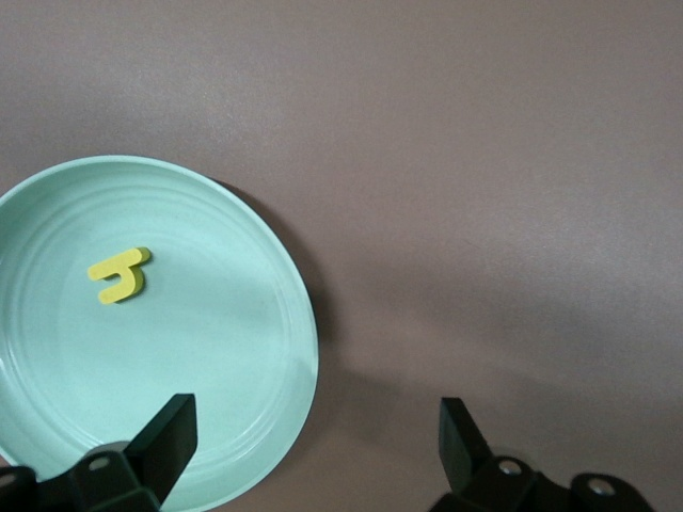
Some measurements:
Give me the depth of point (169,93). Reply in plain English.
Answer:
22.5 cm from the camera.
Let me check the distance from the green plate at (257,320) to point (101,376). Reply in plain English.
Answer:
Estimated: 10.2 cm.
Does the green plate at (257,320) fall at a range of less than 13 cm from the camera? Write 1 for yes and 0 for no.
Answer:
0
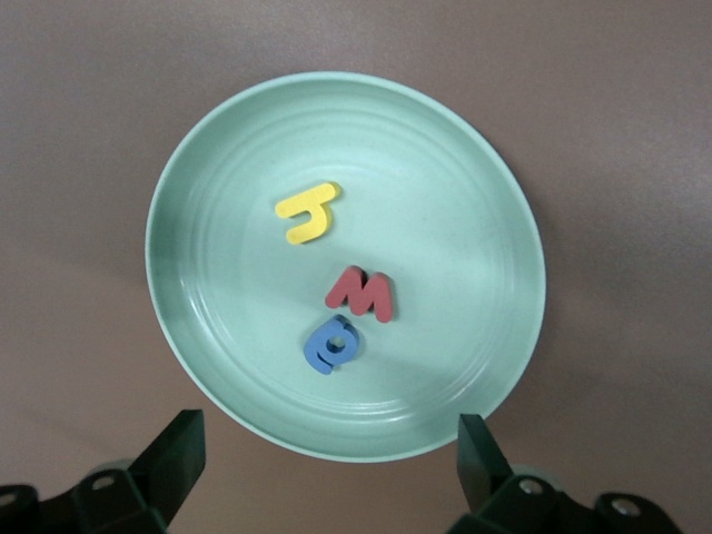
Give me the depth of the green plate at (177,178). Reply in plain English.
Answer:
21.3 cm from the camera.
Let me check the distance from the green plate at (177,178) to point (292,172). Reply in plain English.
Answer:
Estimated: 5.7 cm.
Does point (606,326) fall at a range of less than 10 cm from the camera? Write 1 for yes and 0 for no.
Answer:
0
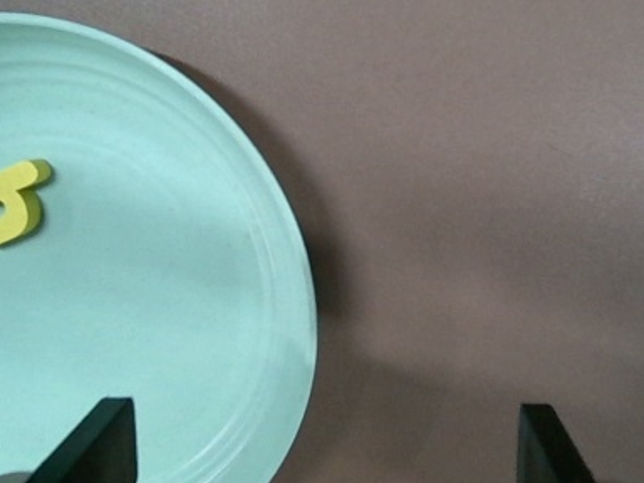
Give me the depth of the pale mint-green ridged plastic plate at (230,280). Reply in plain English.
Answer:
23.8 cm from the camera.
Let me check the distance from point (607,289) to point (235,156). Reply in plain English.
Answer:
Estimated: 14.0 cm.
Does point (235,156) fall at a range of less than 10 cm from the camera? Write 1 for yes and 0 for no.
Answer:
0
